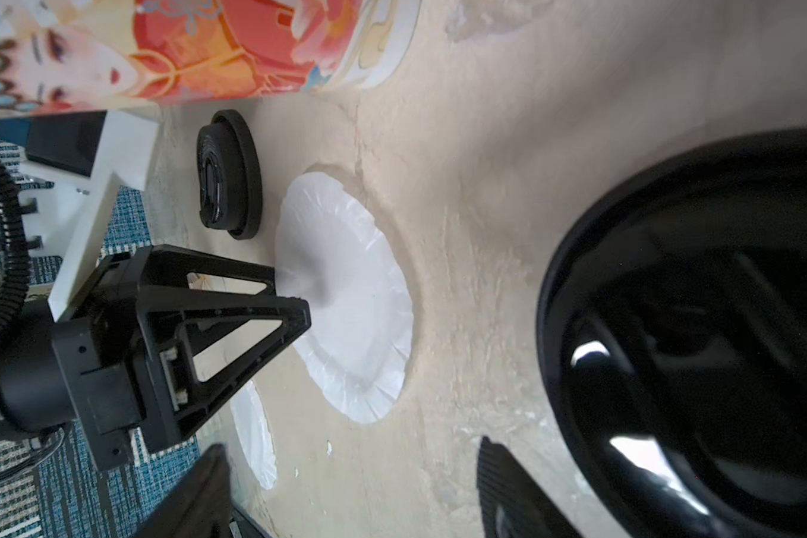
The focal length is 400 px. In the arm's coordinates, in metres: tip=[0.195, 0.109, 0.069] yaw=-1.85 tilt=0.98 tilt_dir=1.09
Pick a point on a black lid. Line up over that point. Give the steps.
Black lid: at (737, 304)
Where the gripper would land: (514, 381)
Error right in the picture ≈ 0.049 m
Error up in the picture ≈ 0.048 m
Picture right, in the arm's axes = (cos(yaw), sin(yaw)) = (cos(-1.85), sin(-1.85)) = (-0.276, -0.961)
Picture up, in the arm's axes = (-sin(yaw), cos(yaw)) = (0.961, -0.276)
Move = error right · picture right + error up · picture up = 0.049 · (-0.276, -0.961) + 0.048 · (0.961, -0.276) = (0.033, -0.060) m
Goal = tip + move = (0.195, 0.109) + (0.033, -0.060) = (0.228, 0.049) m
Length of the move = √(0.033² + (-0.060)²) = 0.068 m
Lined up to begin with (within 0.02 m)? 0.068 ≥ 0.02, so no
